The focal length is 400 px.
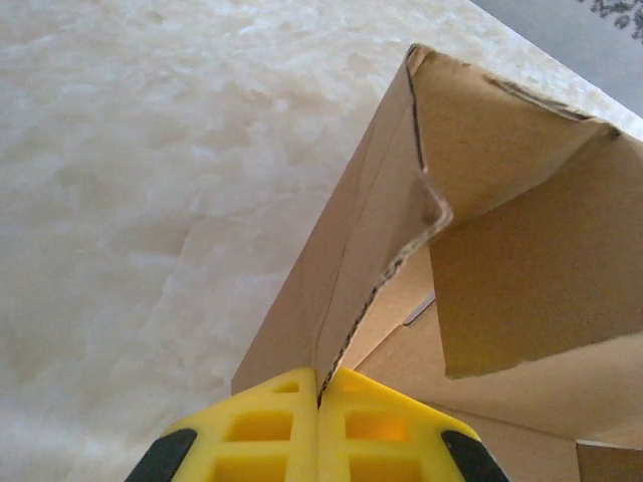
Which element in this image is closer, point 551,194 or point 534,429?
point 551,194

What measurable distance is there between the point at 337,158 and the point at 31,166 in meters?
0.194

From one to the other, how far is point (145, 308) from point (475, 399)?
171 mm

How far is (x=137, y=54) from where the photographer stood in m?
0.293

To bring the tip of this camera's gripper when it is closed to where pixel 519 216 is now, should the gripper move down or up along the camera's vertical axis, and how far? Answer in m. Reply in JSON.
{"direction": "up", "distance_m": 0.041}

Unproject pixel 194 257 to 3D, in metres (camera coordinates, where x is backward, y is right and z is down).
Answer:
(-0.225, -0.068, 0.008)

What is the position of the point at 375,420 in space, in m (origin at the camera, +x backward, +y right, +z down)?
(-0.071, 0.011, 0.032)

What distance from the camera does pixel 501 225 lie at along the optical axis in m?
0.103

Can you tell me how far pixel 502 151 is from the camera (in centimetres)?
8.9

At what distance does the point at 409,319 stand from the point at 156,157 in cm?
19.0

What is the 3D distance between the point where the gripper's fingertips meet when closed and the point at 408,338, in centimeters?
7.8

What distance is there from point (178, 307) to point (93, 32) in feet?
0.756

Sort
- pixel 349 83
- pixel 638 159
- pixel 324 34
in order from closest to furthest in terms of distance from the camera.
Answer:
pixel 638 159 < pixel 349 83 < pixel 324 34

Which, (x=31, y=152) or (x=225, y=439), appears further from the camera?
(x=31, y=152)

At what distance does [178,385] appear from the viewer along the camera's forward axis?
190mm

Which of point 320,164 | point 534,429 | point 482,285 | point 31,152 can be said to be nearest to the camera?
point 482,285

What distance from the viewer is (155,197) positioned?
0.237m

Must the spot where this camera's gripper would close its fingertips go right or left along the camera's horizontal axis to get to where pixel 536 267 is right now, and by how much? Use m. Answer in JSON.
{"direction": "right", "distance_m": 0.054}

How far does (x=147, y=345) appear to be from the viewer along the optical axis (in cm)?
19.5

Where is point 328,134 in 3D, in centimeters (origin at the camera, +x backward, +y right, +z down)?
(-30.5, 1.0, -8.5)

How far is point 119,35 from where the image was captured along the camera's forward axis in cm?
29.8

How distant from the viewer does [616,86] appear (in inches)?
20.39

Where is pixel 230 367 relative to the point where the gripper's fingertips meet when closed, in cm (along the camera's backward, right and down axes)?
(-10.7, -4.4, 2.8)

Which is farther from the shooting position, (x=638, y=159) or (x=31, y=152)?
(x=31, y=152)

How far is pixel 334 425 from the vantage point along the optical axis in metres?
0.066

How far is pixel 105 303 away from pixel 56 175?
0.286 ft
